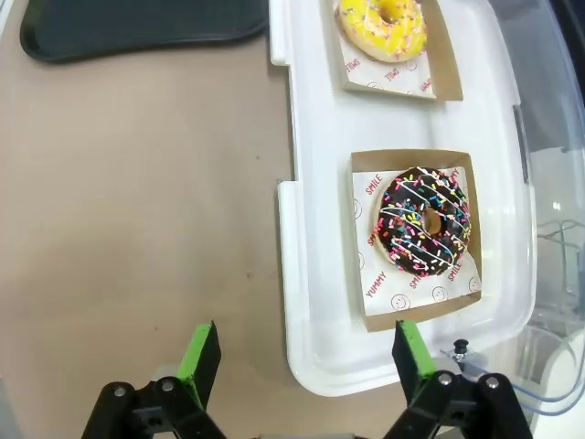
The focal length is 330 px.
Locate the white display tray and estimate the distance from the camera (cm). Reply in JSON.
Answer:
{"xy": [315, 275], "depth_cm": 25.0}

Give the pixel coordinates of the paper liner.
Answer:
(367, 265)

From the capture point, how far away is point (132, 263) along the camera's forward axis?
0.226 m

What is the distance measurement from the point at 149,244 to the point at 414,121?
23.2cm

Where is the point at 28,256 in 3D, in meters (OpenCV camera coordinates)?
(-0.208, 0.021, 0.211)

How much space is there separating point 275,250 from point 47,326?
0.197 metres

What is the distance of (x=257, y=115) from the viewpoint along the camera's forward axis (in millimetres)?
239

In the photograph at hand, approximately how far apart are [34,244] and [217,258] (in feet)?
0.503

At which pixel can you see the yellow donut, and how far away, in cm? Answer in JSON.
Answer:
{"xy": [370, 31], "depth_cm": 23.3}

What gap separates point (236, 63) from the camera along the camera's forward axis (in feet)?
0.780

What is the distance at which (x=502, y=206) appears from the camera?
0.898 feet

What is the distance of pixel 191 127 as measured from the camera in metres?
0.232

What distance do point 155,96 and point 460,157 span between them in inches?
9.82

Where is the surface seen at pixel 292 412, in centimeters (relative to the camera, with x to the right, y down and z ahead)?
(0.4, 14.9, 24.4)

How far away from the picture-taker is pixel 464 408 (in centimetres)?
8.0

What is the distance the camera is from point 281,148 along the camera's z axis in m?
0.240

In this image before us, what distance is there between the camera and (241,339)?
23.8 centimetres
